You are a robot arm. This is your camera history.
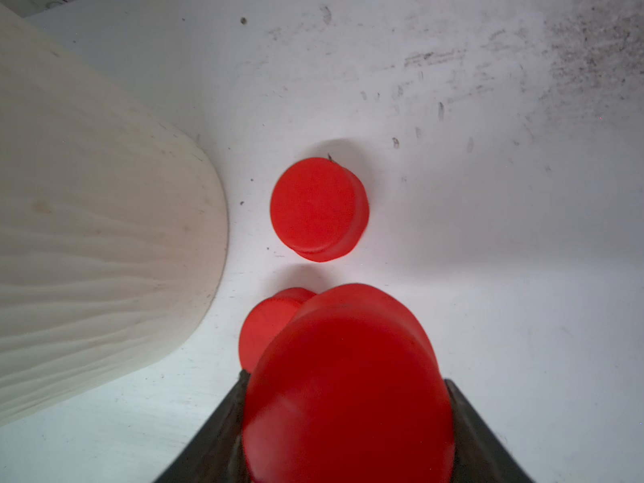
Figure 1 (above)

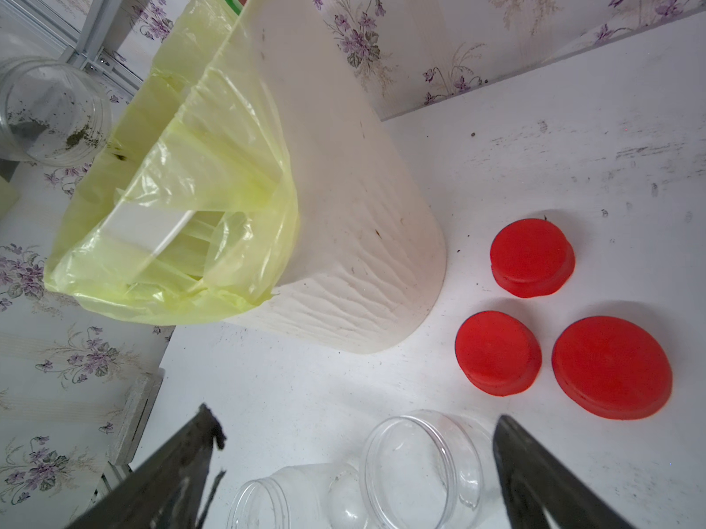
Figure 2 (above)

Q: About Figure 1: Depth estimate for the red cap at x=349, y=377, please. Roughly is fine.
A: 3 in.
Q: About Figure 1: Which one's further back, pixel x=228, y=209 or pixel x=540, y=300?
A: Pixel x=228, y=209.
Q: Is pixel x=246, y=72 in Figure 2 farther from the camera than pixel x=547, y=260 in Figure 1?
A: No.
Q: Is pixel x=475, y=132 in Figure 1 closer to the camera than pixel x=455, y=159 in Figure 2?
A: Yes.
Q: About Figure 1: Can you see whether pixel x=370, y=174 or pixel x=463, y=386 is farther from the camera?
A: Pixel x=370, y=174.
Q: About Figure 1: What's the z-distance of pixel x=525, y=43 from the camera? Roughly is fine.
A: 7 in.
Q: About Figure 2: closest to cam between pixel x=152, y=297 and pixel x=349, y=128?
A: Pixel x=152, y=297.
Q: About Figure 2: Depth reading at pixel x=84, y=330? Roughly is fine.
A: 25 in.
